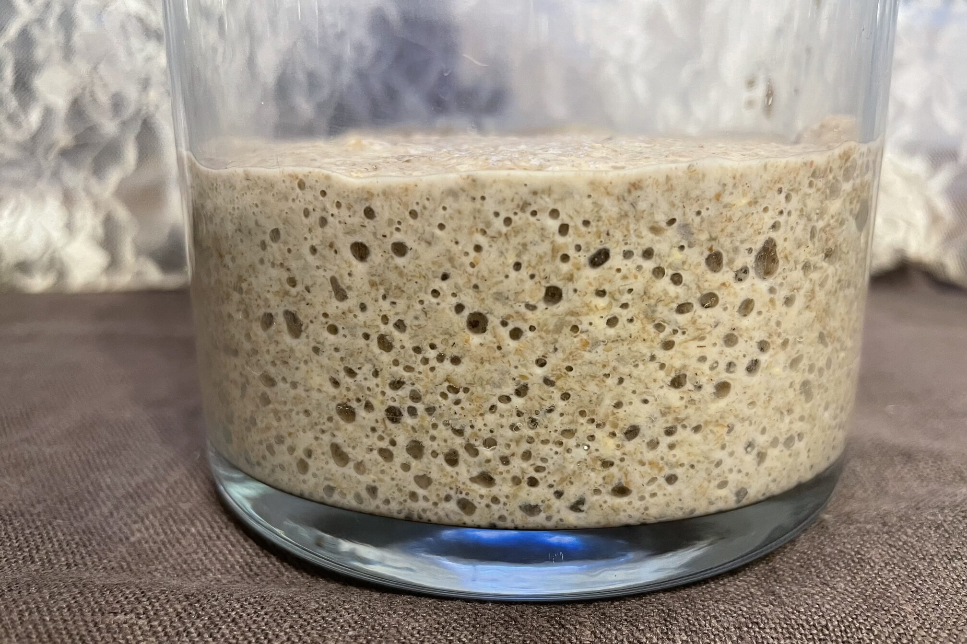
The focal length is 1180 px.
### What is the true length of the pale beige dough, not its size in pixels?
1: 93 millimeters 2: 443 millimeters 3: 203 millimeters 4: 43 millimeters
1

